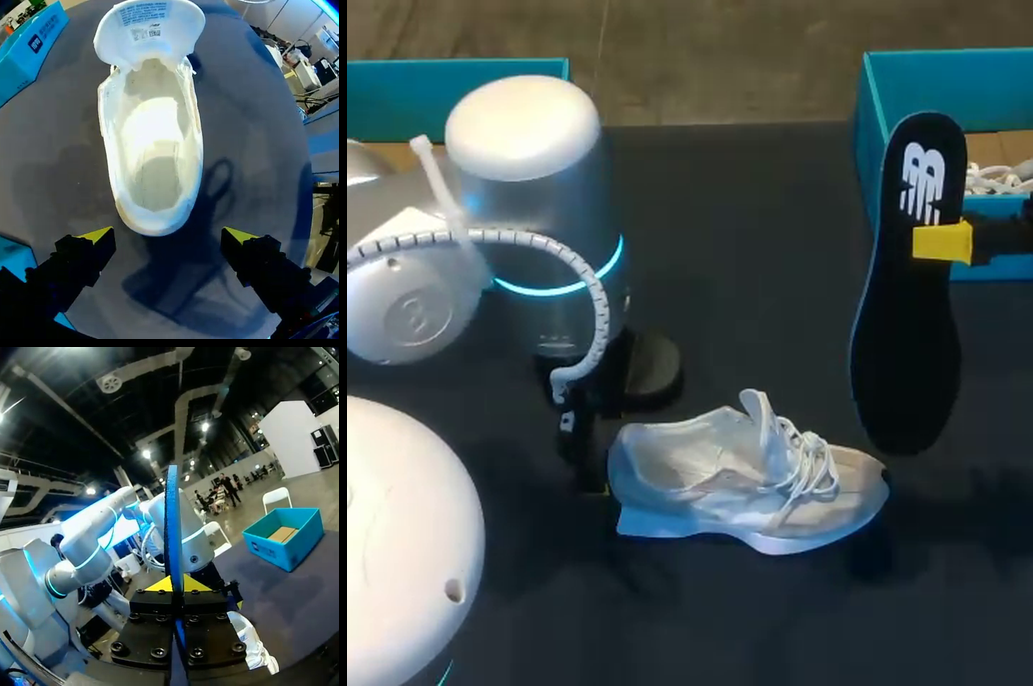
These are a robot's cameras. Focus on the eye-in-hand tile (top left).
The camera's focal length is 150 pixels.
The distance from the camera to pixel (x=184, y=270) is 19.7 centimeters.
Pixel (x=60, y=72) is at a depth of 21.8 centimeters.
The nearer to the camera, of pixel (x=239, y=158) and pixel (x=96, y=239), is pixel (x=96, y=239).
